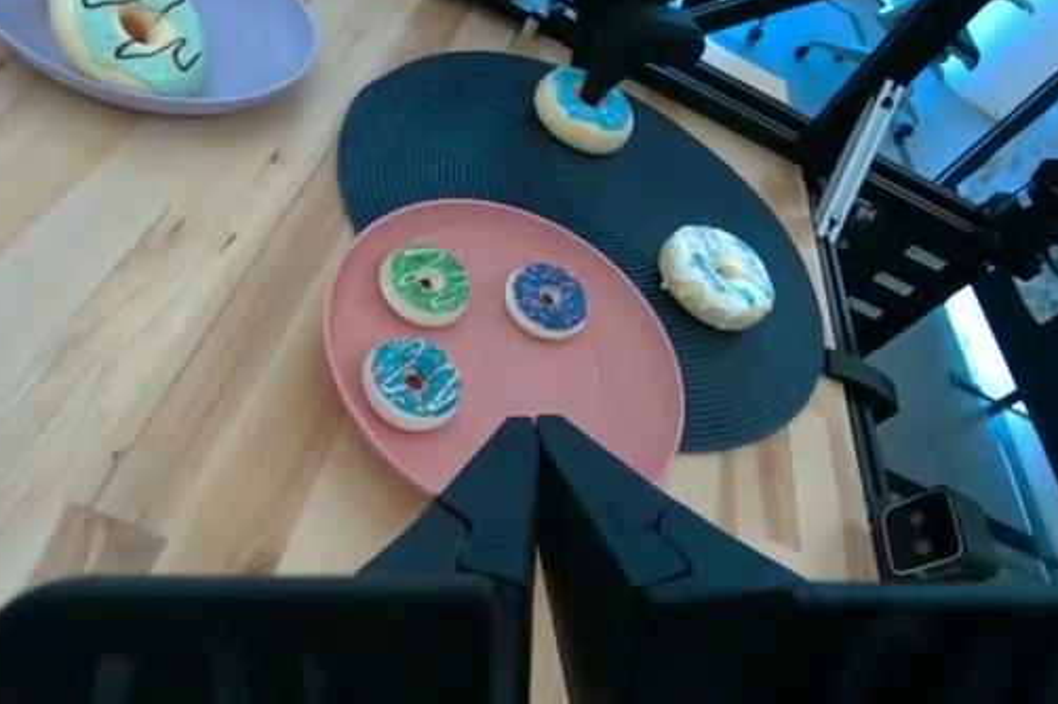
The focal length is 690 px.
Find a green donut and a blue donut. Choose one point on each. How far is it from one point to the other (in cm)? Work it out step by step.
Green donut: pixel (426, 275), depth ≈ 36.9 cm
Blue donut: pixel (549, 296), depth ≈ 39.6 cm
Gap in the image plane ≈ 6.9 cm
Depth gap = 39.6 − 36.9 = 2.7 cm
Total distance = √(gap in the image plane² + depth gap²) = √(6.9² + 2.7²) = 7.4 cm
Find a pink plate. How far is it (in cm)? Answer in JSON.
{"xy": [601, 378], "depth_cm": 39.0}
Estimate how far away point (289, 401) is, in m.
0.322
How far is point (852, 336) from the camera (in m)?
0.536
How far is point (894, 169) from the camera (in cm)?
72.3
